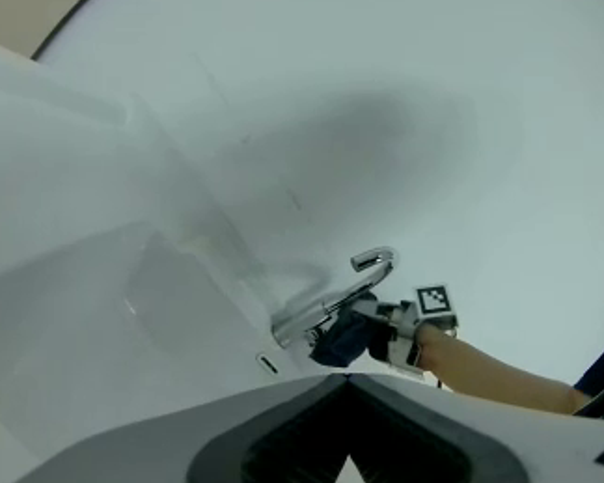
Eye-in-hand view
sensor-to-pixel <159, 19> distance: 43.5 cm
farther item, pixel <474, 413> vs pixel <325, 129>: pixel <325, 129>
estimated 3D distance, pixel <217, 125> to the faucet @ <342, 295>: 38.9 cm
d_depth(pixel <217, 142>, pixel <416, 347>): 8.0 cm
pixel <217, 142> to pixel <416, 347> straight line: 49.7 cm
